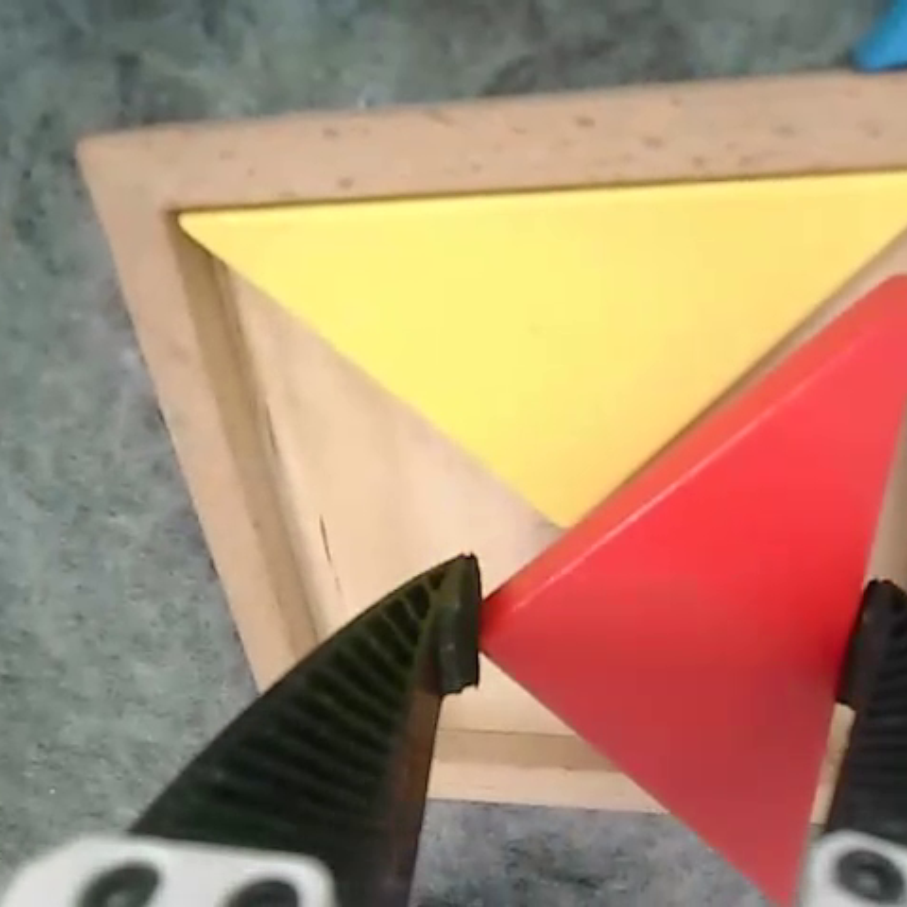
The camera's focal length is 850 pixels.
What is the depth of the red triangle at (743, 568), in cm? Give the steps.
Physical size ≈ 4.1 cm
Edges: (572, 529), (860, 595)
Size in pixels = √((860 - 572)² + (595 - 529)²) = 295 px
Depth = focal length · physical size / size in pixels = 850 · 4.1 / 295 = 11.8 cm
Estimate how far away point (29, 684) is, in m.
0.186
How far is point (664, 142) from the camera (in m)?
0.124
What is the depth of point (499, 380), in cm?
14.5
